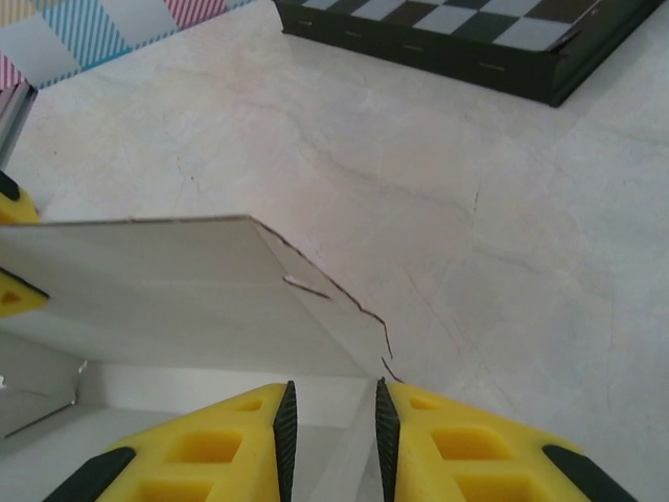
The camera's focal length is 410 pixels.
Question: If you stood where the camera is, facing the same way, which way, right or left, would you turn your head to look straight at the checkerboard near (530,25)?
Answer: Right.

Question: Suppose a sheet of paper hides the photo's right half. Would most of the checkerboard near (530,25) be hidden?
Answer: Yes.

